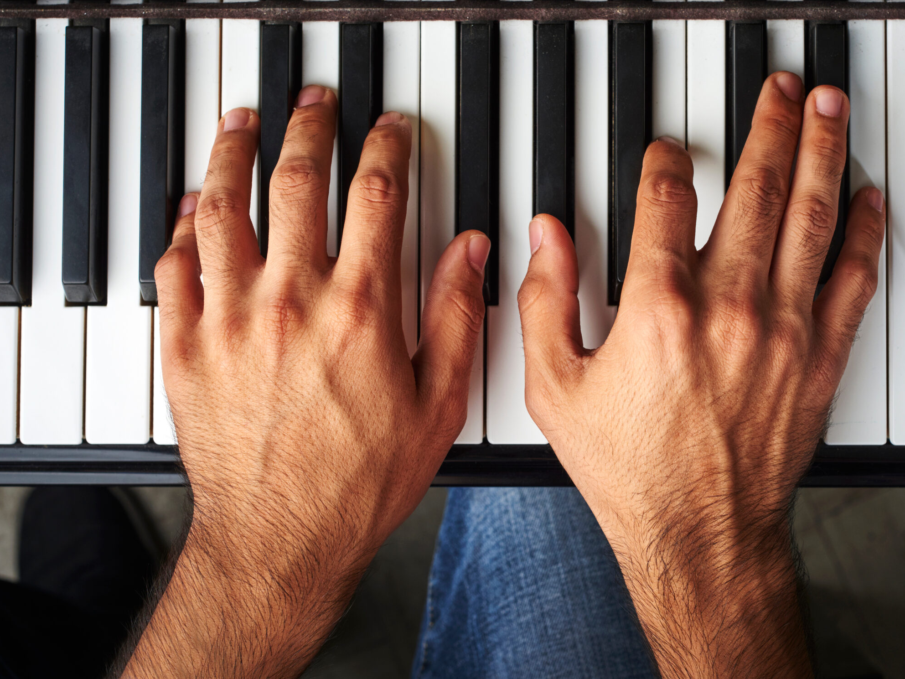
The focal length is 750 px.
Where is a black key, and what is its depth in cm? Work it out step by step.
Position in the image: (10, 161)
Edge pixels: (10, 303), (12, 20)
Size in pixels = √((12 - 10)² + (303 - 20)²) = 283 px
Real size ≈ 9.7 cm
Distance from the camera = focal length · real size / size in pixels = 750 · 9.7 / 283 = 25.7 cm
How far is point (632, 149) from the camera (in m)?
0.25
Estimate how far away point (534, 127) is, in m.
0.26
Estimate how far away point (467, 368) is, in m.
0.26
